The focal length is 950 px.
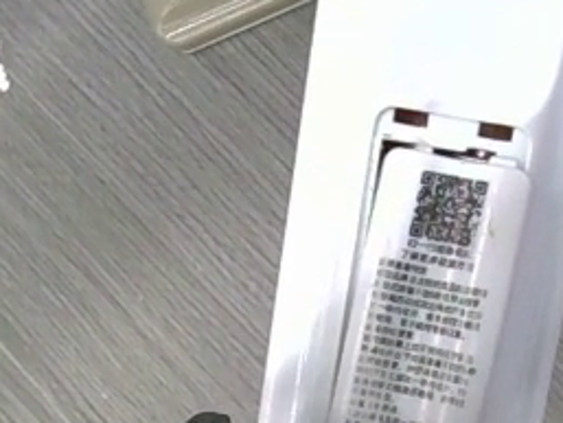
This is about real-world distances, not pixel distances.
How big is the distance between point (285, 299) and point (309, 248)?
0.01 meters

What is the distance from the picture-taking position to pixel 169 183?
1.198 feet

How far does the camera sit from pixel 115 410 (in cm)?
36.0

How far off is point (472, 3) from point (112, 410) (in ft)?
0.84

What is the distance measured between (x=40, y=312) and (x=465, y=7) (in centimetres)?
26.4

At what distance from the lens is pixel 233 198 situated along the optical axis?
35.8 centimetres

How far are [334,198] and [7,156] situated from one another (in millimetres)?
259

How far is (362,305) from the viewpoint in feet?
0.50

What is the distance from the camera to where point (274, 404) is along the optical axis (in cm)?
16.0

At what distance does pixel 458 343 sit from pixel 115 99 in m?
0.25

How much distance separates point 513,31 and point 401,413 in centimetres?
6.3

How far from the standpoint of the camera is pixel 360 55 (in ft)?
0.49

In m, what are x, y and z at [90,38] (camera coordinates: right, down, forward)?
(-0.071, -0.064, 0.381)

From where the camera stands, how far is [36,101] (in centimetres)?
38.4

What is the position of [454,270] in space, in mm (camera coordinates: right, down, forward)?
(28, 10, 149)

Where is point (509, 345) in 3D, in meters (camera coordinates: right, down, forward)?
(0.037, 0.022, 0.151)

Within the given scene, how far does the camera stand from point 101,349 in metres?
0.36

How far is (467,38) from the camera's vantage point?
0.15 m
